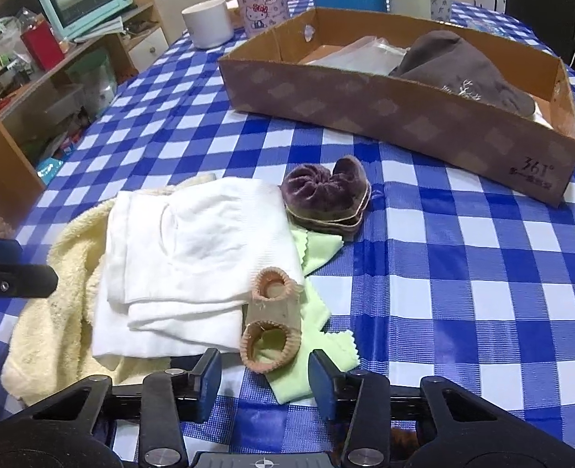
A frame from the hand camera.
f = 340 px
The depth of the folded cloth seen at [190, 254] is 18.1cm.
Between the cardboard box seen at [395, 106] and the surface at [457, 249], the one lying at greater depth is the cardboard box seen at [395, 106].
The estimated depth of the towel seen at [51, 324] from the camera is 19.4cm.
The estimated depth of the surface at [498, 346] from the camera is 16.5cm.
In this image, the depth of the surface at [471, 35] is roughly 32.8cm.
